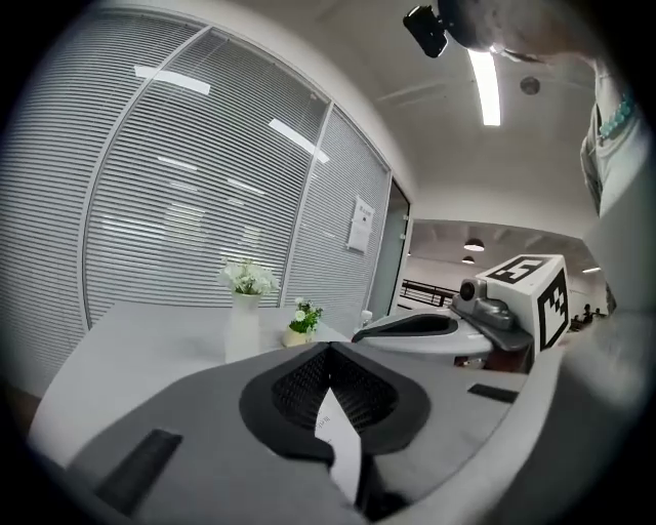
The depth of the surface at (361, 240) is 1487 millimeters.
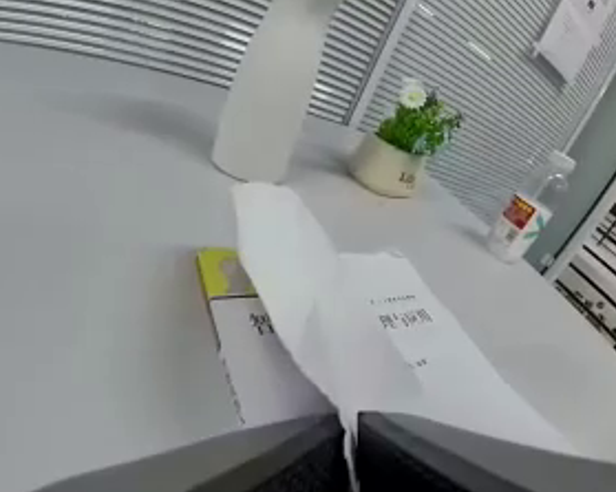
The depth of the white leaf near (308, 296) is 152 millimeters.
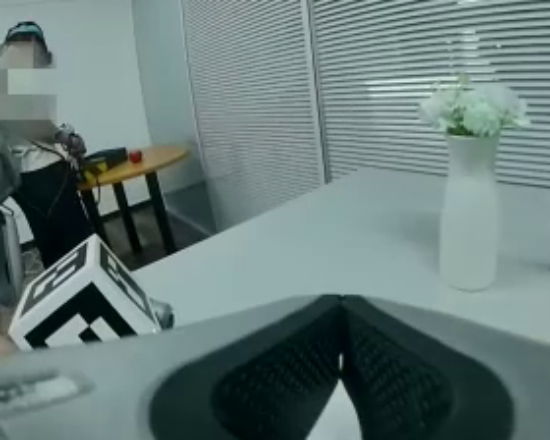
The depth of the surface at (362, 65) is 903 millimeters.
